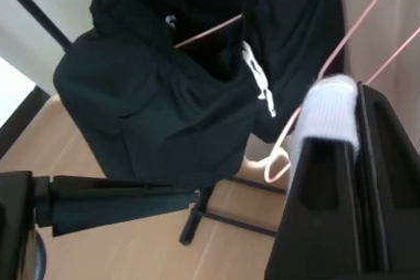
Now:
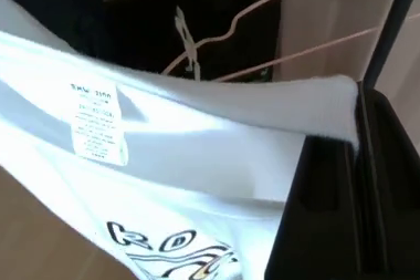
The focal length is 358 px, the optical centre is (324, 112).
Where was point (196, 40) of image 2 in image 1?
[265, 70]
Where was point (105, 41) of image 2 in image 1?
[183, 85]
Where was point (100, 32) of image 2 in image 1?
[177, 77]
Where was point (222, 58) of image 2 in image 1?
[288, 80]
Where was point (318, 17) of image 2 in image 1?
[384, 22]
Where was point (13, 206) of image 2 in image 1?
[130, 228]
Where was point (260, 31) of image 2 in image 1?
[326, 48]
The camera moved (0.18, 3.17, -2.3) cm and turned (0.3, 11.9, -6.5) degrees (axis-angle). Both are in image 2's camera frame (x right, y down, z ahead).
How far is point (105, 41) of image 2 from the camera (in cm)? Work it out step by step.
Same point in image 1: (183, 85)
Lens distortion: small
Without the rotation = (183, 85) rotated by (-0.3, -11.9, 6.5) degrees = (93, 62)
Disparity in y = 62 - 41 = 21 px
Pixels from centre = 62 - 112 = -50 px
Depth = (focal length * move down - pixels from centre * move ahead) / disparity = (358 * 3.17 - (-50) * (-2.3)) / 21 = (1134.86 - 115) / 21 = 1019.86 / 21 = 48.6 cm
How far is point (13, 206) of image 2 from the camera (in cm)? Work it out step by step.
Same point in image 1: (130, 228)
Lens distortion: too large to triangulate
Depth by eye ~ 122.6 cm
